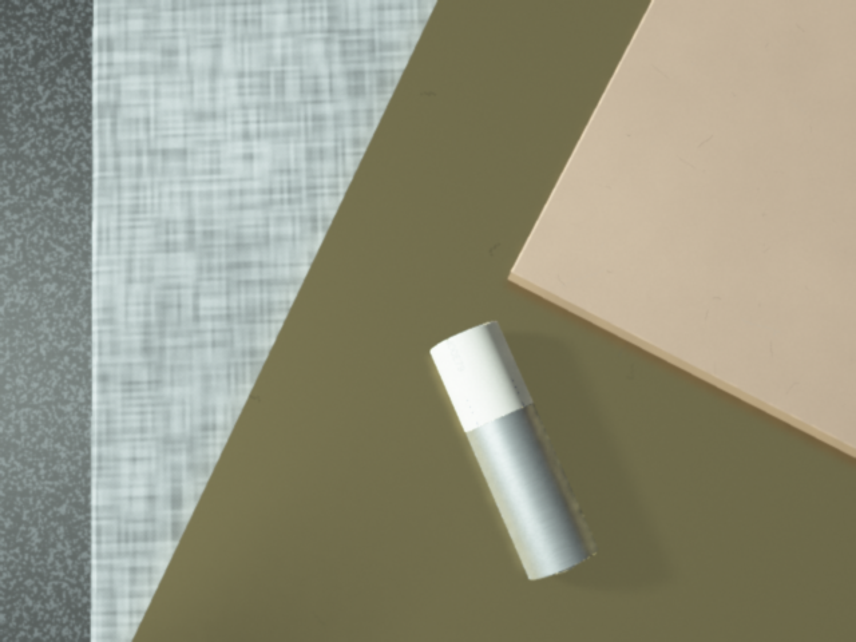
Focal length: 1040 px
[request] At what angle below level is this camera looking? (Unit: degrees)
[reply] 83°
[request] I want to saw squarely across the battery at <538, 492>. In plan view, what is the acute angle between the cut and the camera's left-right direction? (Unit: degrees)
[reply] 22°
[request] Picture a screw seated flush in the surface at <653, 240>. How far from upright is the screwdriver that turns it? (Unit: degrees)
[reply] 0°
